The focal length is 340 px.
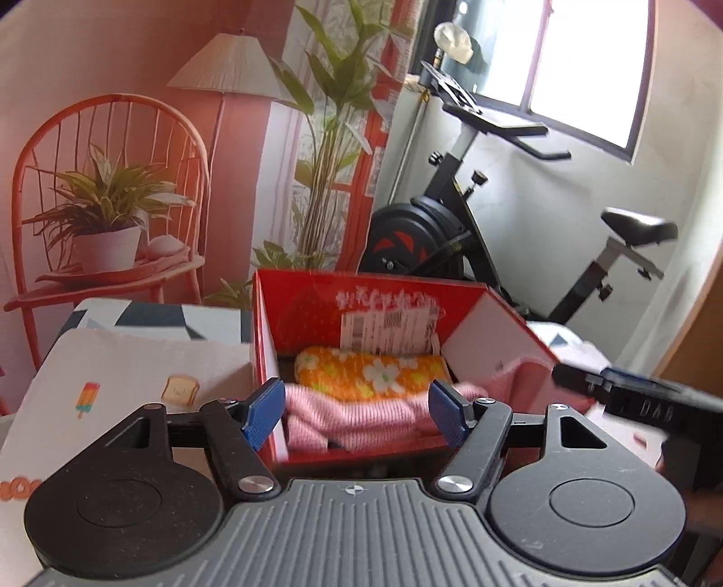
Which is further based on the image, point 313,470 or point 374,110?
point 374,110

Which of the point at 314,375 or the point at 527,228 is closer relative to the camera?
the point at 314,375

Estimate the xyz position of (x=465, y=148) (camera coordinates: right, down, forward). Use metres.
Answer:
(0.362, -0.515, 0.984)

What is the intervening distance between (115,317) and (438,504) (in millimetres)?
516

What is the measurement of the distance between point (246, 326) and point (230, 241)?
1.073ft

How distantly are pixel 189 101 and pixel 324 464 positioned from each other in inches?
24.59

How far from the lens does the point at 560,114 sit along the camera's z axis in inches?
41.52

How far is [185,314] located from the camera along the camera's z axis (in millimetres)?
464

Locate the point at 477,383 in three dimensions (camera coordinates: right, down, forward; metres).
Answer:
(0.155, 0.099, 0.401)

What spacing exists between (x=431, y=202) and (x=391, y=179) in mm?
386

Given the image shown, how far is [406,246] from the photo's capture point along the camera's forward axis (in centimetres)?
122.2

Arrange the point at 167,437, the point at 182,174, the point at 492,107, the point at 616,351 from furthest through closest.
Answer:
1. the point at 492,107
2. the point at 616,351
3. the point at 182,174
4. the point at 167,437

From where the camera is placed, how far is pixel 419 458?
0.653 feet

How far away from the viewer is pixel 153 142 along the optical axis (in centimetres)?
47.8

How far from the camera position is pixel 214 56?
1.494 ft

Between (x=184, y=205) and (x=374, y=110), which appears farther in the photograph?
(x=374, y=110)

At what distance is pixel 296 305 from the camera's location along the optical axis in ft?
1.240

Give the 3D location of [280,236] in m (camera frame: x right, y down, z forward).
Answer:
(-0.185, -0.168, 0.807)

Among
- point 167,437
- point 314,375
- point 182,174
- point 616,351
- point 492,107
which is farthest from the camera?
point 492,107

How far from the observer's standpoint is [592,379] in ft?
0.619

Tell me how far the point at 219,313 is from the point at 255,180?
343mm

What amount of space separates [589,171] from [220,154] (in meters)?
1.163

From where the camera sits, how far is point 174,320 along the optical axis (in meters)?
0.446
